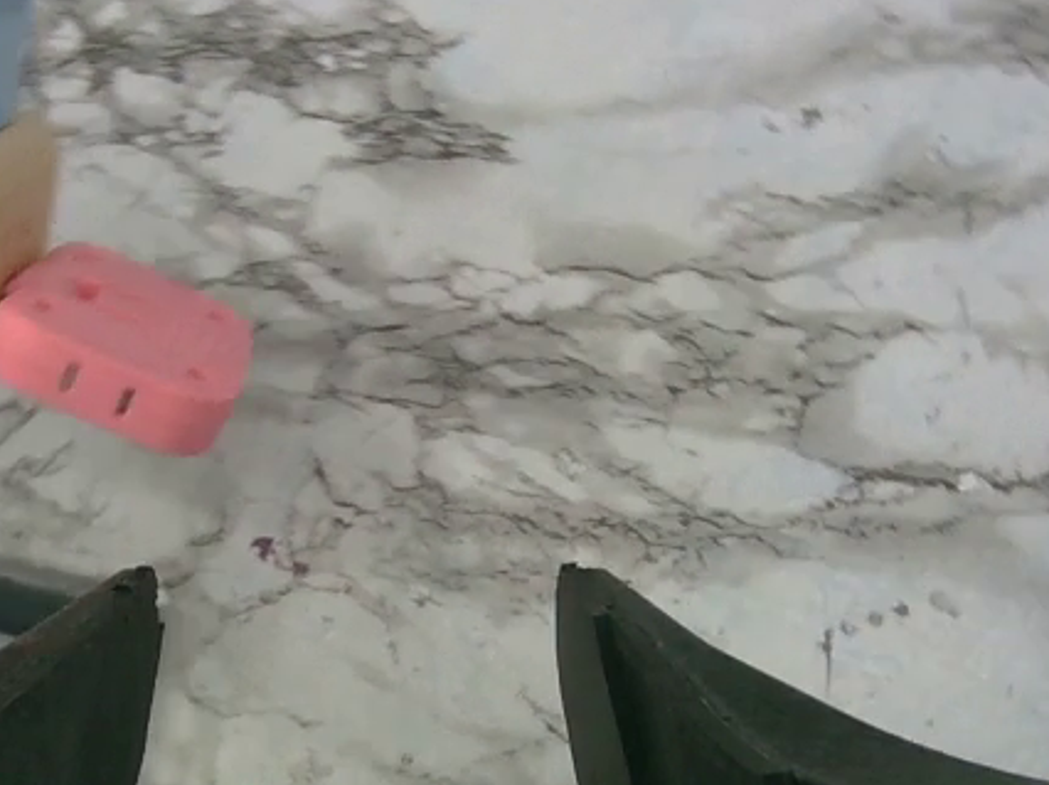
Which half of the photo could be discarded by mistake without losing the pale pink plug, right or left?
Right
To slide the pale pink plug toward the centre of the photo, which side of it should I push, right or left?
Left
